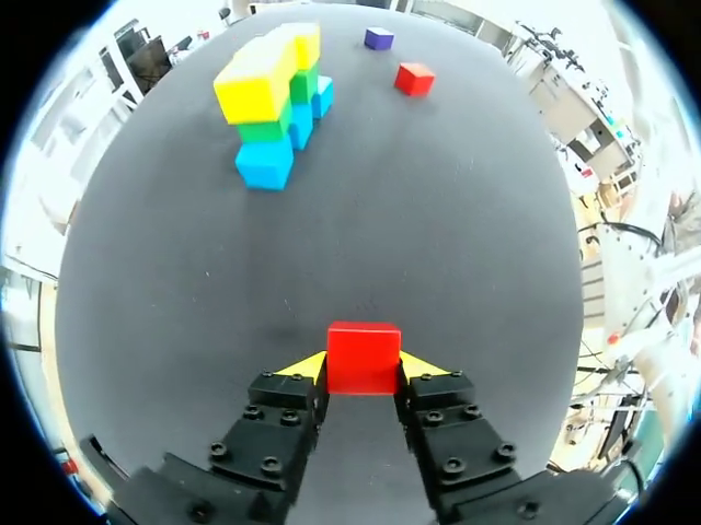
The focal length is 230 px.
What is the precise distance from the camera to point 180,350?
12.1cm

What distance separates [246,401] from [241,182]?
0.529ft

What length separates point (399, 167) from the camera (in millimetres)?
174

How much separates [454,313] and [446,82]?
299 mm

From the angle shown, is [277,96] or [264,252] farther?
[264,252]

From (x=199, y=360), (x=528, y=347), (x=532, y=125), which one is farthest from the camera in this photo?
(x=532, y=125)

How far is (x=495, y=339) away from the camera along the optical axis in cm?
15.4

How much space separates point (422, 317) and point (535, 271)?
129 mm

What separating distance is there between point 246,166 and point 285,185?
0.035 m

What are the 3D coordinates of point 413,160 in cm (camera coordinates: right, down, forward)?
(4.4, -9.2, 17.8)

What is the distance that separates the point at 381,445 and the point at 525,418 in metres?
0.143

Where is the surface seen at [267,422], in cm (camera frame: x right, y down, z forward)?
(-3.1, 5.1, 5.8)

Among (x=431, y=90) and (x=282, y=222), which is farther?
(x=431, y=90)

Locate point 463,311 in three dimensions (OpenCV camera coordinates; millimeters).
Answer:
(75, 32, 155)

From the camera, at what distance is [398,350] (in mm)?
95

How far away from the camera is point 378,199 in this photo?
165 millimetres

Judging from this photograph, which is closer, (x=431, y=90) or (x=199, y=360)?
(x=199, y=360)

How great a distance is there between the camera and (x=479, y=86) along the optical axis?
238 millimetres

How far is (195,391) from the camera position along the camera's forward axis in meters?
0.116

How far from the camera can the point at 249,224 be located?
14.8 centimetres

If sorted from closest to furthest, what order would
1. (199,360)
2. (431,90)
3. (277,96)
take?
1. (277,96)
2. (199,360)
3. (431,90)

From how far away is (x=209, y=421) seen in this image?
112 millimetres

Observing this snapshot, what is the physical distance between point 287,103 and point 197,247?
4.68 inches
